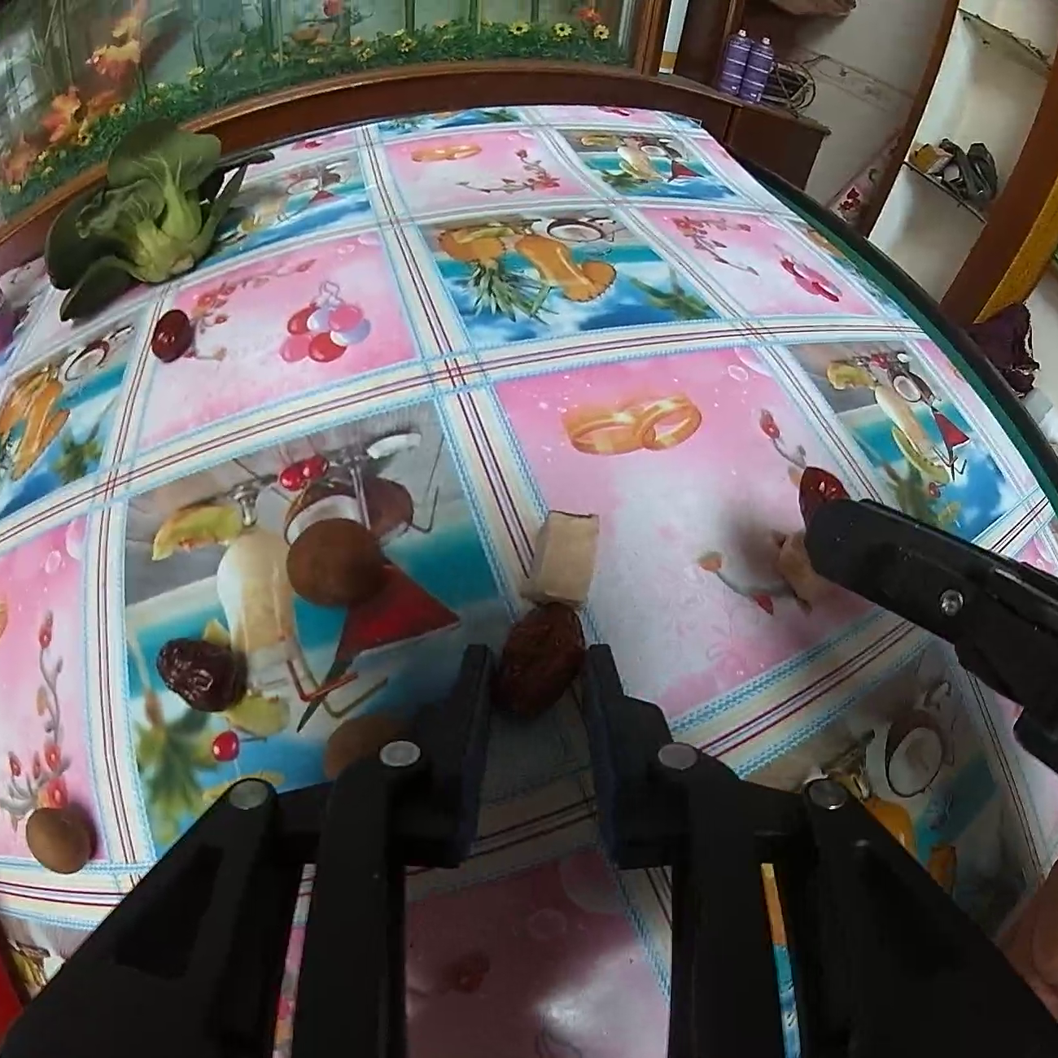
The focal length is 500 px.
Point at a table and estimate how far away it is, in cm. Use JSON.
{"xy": [703, 505], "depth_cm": 15.8}
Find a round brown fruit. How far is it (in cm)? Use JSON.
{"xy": [334, 566], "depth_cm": 11.8}
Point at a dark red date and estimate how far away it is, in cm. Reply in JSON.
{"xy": [540, 668], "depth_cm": 11.5}
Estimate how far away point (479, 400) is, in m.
0.170
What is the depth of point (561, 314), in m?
0.201
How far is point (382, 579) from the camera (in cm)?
13.7
